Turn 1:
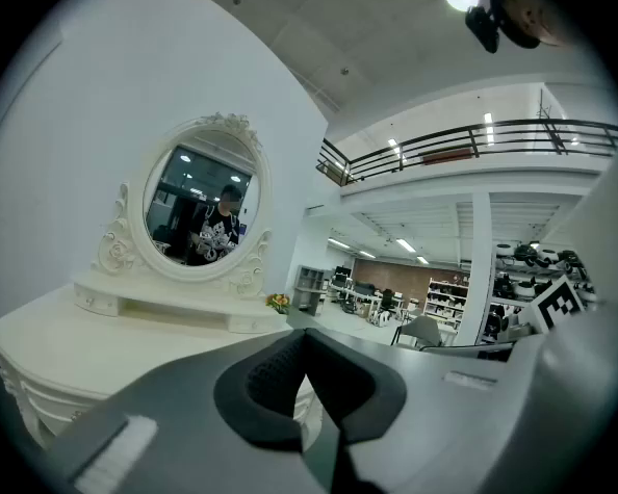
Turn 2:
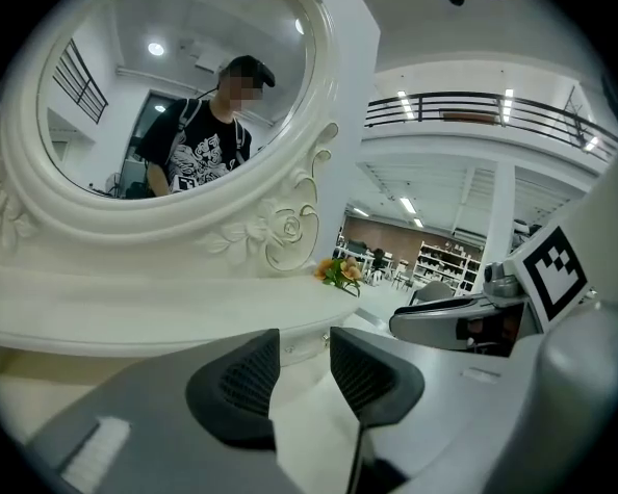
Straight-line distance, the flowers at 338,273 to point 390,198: four hundred thirty centimetres.
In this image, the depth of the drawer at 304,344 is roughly twenty centimetres.
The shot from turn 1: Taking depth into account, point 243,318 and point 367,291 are five hundred fourteen centimetres apart.
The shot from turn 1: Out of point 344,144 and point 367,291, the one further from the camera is point 367,291.
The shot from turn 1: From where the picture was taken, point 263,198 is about sixty-five centimetres away.
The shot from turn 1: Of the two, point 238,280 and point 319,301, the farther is point 319,301.
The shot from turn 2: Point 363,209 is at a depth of four hundred seventy-six centimetres.
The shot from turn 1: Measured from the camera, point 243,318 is fifty centimetres away.
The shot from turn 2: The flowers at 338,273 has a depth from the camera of thirty-four centimetres.
